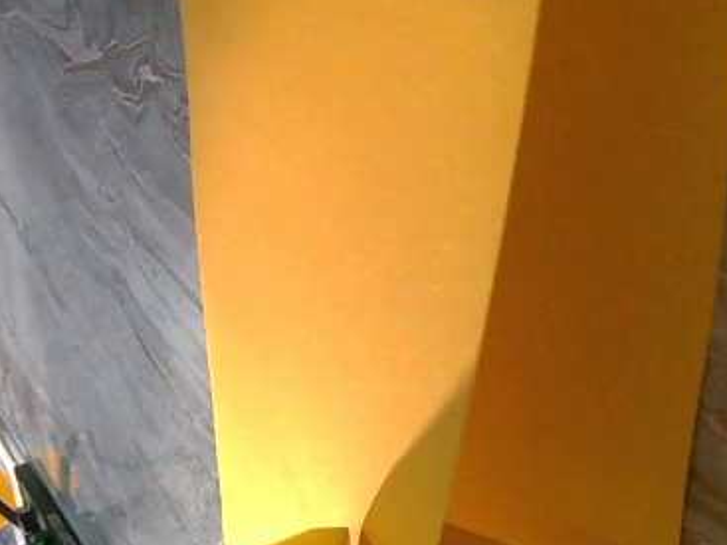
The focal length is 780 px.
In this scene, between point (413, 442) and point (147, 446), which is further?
point (147, 446)

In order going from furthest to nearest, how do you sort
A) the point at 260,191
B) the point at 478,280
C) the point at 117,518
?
1. the point at 117,518
2. the point at 260,191
3. the point at 478,280

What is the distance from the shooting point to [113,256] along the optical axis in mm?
217

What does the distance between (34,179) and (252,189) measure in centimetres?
16.9

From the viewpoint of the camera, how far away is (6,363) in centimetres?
46.3

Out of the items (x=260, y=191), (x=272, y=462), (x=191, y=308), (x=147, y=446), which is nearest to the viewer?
(x=260, y=191)

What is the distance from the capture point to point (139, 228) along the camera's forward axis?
0.633 feet

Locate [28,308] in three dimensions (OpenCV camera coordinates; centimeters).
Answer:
(-15.1, 1.6, 34.9)

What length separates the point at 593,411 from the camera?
8.3 cm

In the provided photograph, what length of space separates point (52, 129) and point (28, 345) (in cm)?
18.0

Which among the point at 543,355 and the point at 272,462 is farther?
the point at 272,462

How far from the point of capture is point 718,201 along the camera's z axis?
0.215ft

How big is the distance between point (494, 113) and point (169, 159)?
9.9 cm

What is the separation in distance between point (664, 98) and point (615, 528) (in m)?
0.05

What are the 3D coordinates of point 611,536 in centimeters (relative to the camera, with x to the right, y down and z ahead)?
(2.8, 2.9, 8.6)

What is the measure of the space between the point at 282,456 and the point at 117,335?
4.26 inches

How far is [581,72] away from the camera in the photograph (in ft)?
0.23

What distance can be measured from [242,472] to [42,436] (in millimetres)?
310

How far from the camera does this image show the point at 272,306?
136 millimetres

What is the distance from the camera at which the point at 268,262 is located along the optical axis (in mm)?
133

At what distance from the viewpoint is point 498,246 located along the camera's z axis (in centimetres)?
8.6

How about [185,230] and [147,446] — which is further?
[147,446]

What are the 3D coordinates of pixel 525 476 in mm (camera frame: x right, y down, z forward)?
(19, 24, 92)
